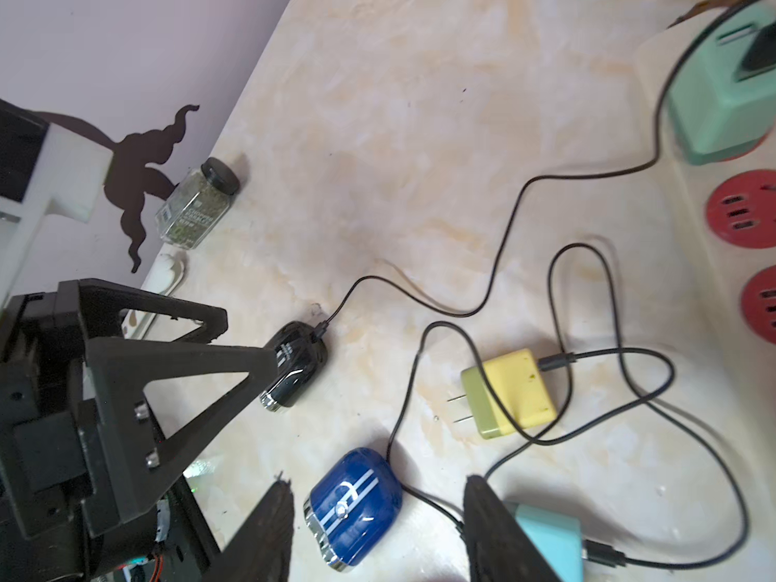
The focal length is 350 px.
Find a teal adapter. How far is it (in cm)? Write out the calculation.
Location: (725, 102)
Endpoints: (695, 50), (771, 126)
Span in pixels = √((771 − 695)² + (126 − 50)²) = 107 px
True span ≈ 4.5 cm
Depth = focal length × true span ÷ span in pixels = 350 × 4.5 ÷ 107 = 14.7 cm
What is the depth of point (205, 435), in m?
0.163
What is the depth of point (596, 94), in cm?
24.3
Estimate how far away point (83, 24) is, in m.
0.385
